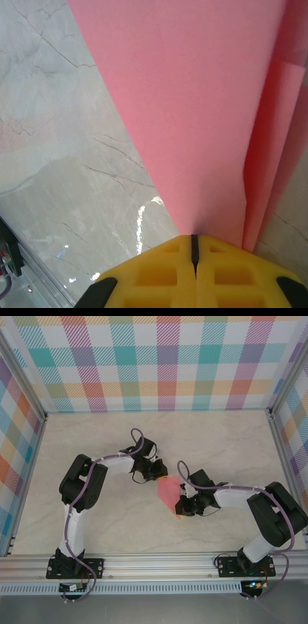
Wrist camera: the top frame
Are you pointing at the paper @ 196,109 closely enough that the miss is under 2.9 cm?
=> No.
